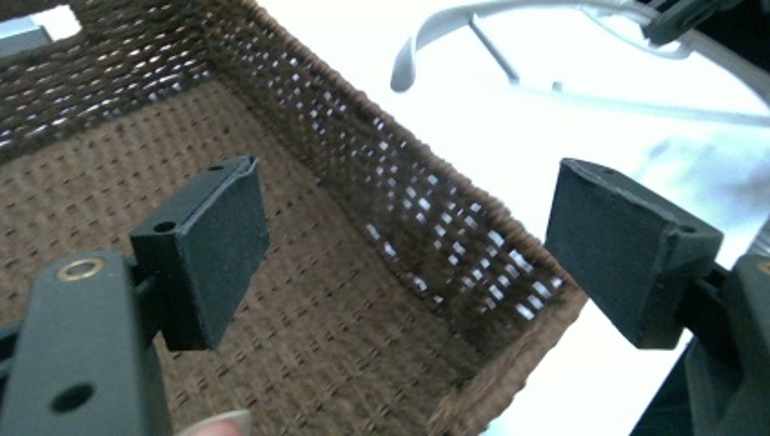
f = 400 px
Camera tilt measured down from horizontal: 54°
